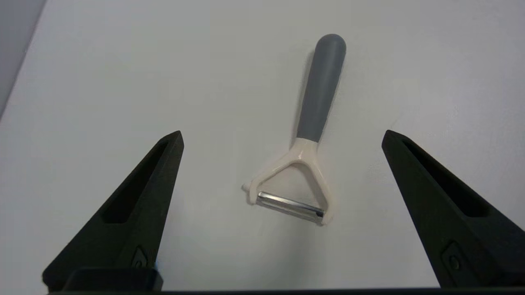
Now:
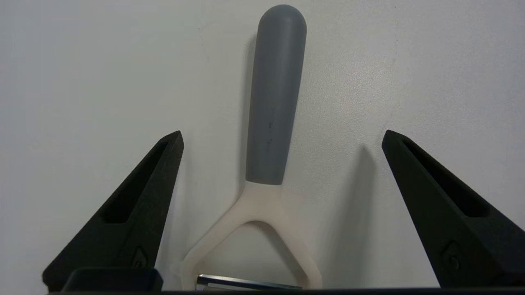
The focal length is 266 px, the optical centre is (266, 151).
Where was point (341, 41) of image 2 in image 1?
[370, 58]
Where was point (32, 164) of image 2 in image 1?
[173, 115]
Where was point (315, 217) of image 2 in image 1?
[337, 168]
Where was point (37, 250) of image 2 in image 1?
hidden
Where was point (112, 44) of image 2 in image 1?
[227, 49]
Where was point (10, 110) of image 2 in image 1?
[166, 83]
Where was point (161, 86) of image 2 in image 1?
[252, 77]
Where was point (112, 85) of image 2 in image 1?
[224, 74]
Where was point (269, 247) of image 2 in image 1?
[305, 182]
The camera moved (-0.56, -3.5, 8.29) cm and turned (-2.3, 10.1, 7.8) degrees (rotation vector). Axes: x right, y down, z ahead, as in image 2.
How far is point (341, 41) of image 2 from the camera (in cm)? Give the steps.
Match in image 1: (370, 58)
Lens distortion: small
Corrected for the turn = (370, 58) rotated by (2.3, -10.1, -7.8) degrees = (307, 41)
Disparity in x = 307 - 341 = -34 px
Pixels from centre = 307 - 266 = 41 px
Depth = (focal length × move right - pixels from centre × move ahead) / disparity = (266 × (-0.56) - 41 × 8.29) / (-34) = (-148.96 - 339.89) / (-34) = -488.85 / (-34) = 14.4 cm
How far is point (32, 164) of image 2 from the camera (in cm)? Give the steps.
Match in image 1: (173, 115)
Lens distortion: small
Corrected for the turn = (173, 115) rotated by (2.3, -10.1, -7.8) degrees = (110, 118)
Disparity in x = 110 - 32 = 78 px
Pixels from centre = 110 - 266 = -156 px
Depth = (focal length × move right - pixels from centre × move ahead) / disparity = (266 × (-0.56) - (-156) × 8.29) / 78 = (-148.96 - (-1293.24)) / 78 = 1144.28 / 78 = 14.7 cm
